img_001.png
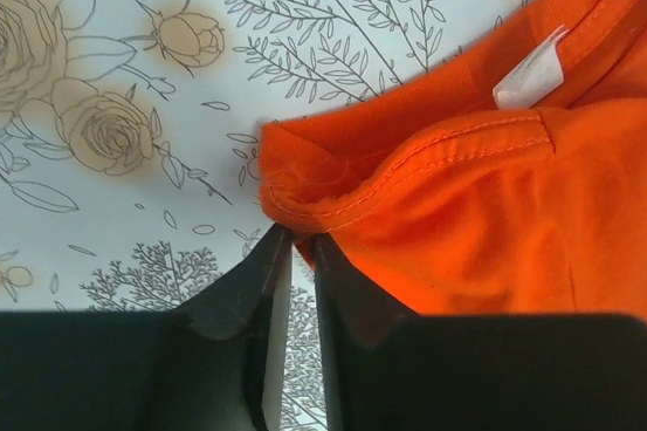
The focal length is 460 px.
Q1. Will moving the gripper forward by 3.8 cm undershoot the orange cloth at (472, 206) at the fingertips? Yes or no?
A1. no

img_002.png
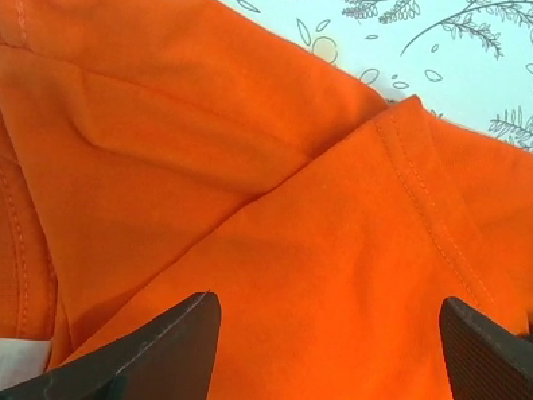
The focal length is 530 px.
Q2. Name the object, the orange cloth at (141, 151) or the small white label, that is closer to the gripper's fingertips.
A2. orange cloth

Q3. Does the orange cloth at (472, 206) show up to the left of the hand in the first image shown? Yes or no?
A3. no

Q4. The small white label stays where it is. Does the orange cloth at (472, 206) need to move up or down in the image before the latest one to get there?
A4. up

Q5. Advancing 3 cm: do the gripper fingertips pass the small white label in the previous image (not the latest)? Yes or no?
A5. no

